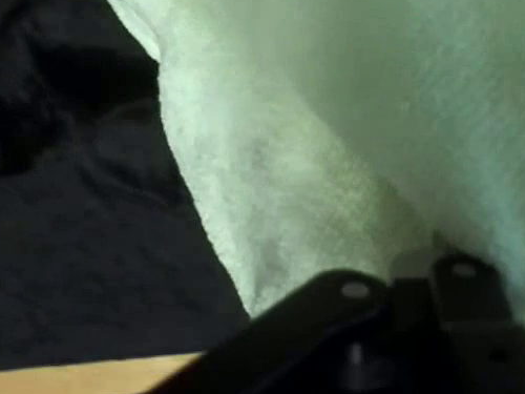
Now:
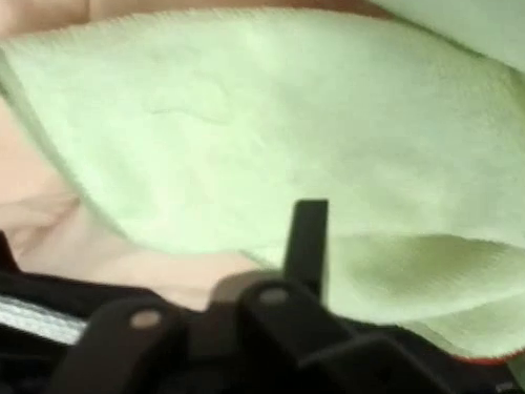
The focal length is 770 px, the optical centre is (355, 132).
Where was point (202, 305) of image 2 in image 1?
out of view
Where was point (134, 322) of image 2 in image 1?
on the gripper
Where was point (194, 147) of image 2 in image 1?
out of view
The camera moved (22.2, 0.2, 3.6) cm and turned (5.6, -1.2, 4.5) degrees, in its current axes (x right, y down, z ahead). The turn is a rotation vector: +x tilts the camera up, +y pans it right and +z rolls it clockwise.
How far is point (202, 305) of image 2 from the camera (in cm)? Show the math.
Match in image 1: out of view, so can't triangulate
Depth: about 34.2 cm
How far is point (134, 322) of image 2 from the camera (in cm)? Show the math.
Match in image 1: it moves with the camera, so can't triangulate
Depth: about 10.9 cm
